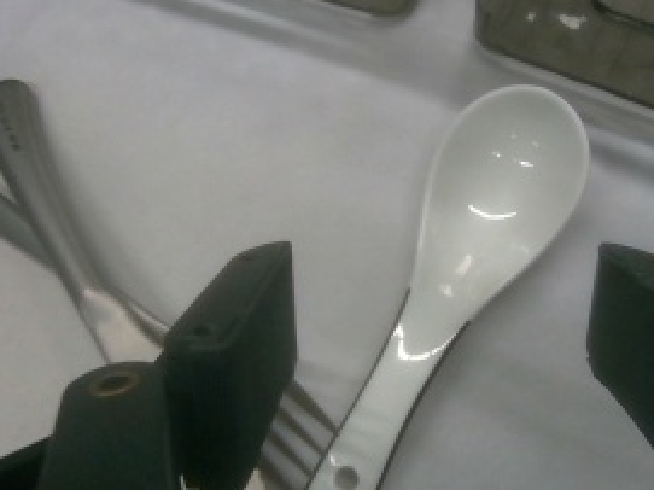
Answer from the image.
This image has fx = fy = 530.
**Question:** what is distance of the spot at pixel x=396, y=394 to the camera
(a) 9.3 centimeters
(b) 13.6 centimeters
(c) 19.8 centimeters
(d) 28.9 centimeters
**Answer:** b

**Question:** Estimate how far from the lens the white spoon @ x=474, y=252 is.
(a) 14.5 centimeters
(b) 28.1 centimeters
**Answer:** a

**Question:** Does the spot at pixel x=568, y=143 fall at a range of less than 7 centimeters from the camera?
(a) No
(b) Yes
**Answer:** a

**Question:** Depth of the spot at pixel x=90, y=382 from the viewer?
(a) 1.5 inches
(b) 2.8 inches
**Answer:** b

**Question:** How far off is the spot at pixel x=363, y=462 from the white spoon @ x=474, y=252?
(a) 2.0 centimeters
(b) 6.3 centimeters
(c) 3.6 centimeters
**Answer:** b

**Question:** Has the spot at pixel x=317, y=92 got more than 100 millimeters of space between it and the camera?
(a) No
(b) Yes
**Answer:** b

